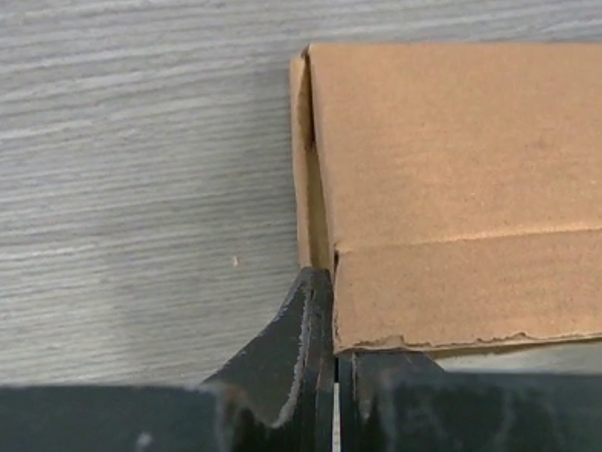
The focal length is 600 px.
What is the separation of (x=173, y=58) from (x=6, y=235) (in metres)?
0.075

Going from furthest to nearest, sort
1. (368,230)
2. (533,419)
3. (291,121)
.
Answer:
(291,121)
(368,230)
(533,419)

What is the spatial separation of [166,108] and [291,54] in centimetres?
4.3

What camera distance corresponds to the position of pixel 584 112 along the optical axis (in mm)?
143

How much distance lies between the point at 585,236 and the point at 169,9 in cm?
14.6

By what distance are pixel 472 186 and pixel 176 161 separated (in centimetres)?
10.4

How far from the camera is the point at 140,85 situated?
7.58 inches

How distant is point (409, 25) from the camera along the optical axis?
0.644 feet

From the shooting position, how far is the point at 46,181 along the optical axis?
0.191m

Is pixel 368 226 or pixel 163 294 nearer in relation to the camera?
pixel 368 226

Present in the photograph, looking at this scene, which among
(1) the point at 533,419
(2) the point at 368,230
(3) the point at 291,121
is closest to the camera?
(1) the point at 533,419

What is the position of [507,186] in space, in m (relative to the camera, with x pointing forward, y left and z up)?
(0.120, -0.042, 0.008)

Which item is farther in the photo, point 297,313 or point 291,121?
point 291,121

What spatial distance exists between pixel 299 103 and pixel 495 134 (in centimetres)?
6.5

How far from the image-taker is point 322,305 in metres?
0.121

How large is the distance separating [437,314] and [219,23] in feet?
0.434

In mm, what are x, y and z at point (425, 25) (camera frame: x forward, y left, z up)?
(197, -41, 67)

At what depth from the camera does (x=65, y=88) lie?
0.192m

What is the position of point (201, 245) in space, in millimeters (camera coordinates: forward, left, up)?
(192, 31, -6)

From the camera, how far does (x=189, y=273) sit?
0.192 metres

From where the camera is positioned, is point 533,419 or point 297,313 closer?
point 533,419

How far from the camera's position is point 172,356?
191 mm

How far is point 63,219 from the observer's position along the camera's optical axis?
191 mm
